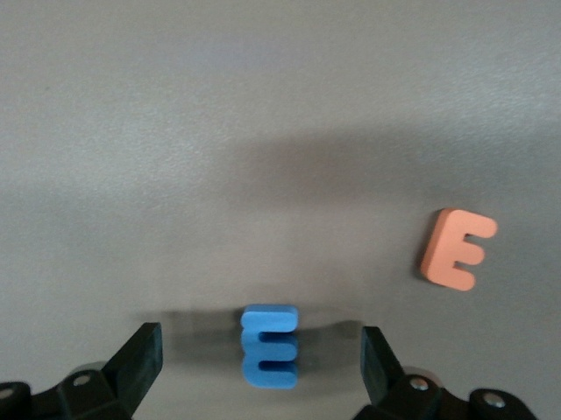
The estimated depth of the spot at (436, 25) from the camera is 13.1 centimetres.
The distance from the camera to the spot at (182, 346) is 15.6 centimetres.
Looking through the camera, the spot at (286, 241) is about 14.6 centimetres away.
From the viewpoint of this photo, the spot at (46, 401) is 10.1 centimetres away.
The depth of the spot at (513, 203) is 14.0 centimetres.
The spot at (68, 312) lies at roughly 15.6 centimetres from the camera.
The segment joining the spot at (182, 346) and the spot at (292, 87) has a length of 12.4 centimetres.
